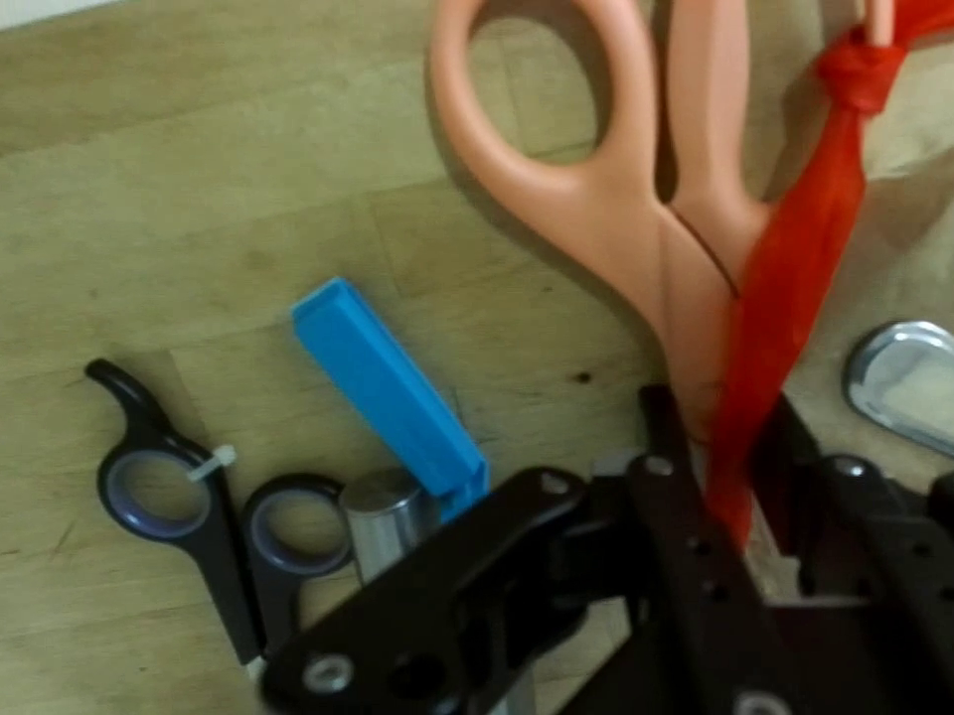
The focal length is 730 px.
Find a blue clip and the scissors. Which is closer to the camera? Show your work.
Blue clip: pixel (378, 378), depth ≈ 15.7 cm
Scissors: pixel (254, 569), depth ≈ 18.3 cm
Comparison: 15.7 < 18.3
Answer: blue clip
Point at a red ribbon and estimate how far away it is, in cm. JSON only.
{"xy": [797, 249], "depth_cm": 14.3}
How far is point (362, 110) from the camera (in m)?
0.146
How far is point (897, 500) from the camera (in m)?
0.117
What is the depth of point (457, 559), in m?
0.101
